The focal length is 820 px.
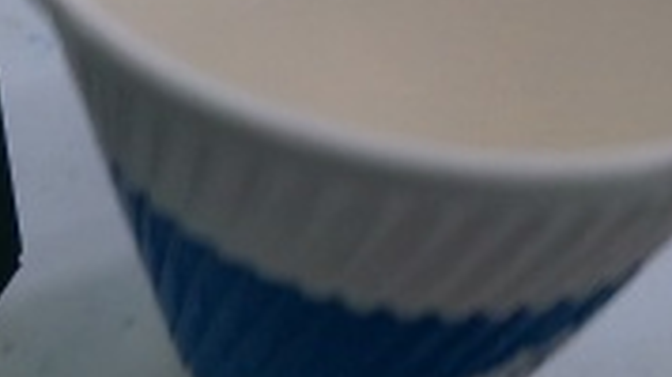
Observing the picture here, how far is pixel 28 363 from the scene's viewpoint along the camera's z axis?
0.140 meters

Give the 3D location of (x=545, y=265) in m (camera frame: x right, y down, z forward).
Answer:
(0.018, 0.007, 0.073)

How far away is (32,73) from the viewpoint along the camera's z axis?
178 mm

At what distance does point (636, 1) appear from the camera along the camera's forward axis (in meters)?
0.107

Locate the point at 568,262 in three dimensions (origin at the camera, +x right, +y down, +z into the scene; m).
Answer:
(0.021, 0.006, 0.074)

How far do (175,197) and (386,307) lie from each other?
22 mm

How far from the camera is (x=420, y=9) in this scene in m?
0.126

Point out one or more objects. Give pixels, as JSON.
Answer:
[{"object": "cup", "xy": [417, 111]}]

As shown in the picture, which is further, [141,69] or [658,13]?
[658,13]

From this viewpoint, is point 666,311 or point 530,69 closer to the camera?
point 530,69

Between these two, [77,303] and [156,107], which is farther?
[77,303]

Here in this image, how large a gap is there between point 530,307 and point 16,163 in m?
0.118

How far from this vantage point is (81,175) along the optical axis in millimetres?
163

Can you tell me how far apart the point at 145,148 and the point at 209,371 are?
0.048 meters

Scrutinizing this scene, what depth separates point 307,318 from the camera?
0.083 metres

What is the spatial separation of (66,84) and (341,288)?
0.394 feet

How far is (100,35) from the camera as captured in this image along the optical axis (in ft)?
0.183

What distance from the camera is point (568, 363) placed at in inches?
5.81
